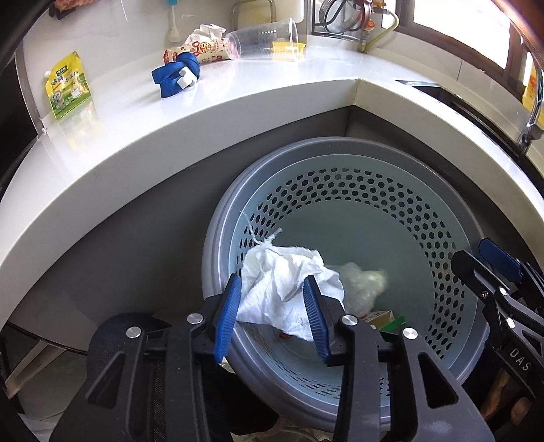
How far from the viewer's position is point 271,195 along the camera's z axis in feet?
0.685

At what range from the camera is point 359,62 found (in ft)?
0.916

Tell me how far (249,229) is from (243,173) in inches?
2.09

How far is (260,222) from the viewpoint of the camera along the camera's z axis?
21.5cm

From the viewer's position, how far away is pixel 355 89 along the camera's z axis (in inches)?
7.34

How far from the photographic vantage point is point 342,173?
23.4cm

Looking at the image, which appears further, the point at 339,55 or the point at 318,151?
the point at 339,55

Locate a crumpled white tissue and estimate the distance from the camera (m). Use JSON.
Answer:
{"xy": [285, 282], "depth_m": 0.124}

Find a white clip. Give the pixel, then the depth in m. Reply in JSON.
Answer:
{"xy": [186, 78], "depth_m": 0.134}

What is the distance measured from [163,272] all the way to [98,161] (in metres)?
0.129

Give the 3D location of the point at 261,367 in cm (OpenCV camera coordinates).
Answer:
(-0.5, 7.5, 9.3)

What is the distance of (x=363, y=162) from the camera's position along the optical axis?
0.218 m

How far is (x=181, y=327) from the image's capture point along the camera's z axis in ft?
0.224

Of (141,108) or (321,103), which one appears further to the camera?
(321,103)

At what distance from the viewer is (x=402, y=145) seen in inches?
7.73

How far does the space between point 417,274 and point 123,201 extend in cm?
33.0

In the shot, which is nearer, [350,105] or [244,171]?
[244,171]

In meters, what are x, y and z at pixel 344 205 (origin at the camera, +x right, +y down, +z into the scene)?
(0.099, -0.030, 0.273)

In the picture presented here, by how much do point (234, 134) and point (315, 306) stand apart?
12.6cm

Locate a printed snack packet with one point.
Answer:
[203,51]

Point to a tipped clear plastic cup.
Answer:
(265, 39)

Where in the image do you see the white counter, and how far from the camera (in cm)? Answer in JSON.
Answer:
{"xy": [237, 99], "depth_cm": 12.0}

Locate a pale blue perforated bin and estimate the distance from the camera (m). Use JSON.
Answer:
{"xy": [340, 146], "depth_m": 0.205}
